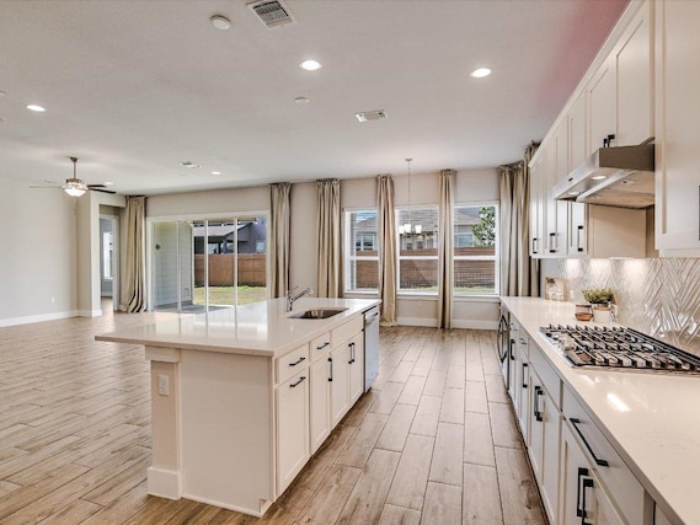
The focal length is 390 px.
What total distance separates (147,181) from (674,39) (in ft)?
27.5

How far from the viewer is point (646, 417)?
125cm

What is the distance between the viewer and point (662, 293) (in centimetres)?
228

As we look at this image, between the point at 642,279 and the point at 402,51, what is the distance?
7.58 feet

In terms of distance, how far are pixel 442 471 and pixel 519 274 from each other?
16.1ft

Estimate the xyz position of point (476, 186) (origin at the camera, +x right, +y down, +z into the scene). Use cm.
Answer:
(229, -139, 725)

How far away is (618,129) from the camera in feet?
6.68

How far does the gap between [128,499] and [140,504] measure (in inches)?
4.1

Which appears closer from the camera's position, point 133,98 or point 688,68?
point 688,68

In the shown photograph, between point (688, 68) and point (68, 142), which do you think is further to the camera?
point (68, 142)

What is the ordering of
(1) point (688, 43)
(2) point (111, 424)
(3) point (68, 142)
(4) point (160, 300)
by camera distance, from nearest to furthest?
(1) point (688, 43)
(2) point (111, 424)
(3) point (68, 142)
(4) point (160, 300)

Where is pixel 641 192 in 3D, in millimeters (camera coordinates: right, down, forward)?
(1558, -376, 2170)

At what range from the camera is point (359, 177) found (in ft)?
25.8

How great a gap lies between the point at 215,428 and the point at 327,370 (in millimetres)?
883

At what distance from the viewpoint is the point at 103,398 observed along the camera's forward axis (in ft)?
12.1

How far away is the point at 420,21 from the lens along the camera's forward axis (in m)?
2.66

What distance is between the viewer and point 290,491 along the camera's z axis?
225cm

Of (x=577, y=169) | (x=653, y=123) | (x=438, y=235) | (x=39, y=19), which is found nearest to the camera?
(x=653, y=123)

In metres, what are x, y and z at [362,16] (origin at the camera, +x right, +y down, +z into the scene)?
(0.08, -1.62, 2.59)

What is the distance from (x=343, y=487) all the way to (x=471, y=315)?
5.53 metres

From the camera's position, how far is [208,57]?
9.97 ft

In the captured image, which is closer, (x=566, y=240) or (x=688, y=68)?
(x=688, y=68)

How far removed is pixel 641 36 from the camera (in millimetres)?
1789
